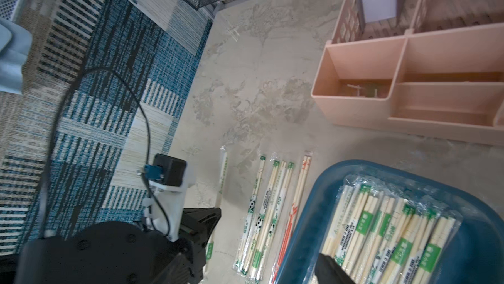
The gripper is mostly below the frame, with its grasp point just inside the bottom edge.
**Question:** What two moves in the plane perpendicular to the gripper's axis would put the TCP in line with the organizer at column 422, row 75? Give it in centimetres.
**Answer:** It needs 19.8 cm right and 7.6 cm up.

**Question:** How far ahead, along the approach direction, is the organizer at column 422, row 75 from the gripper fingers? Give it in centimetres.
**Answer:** Around 18.0 cm forward.

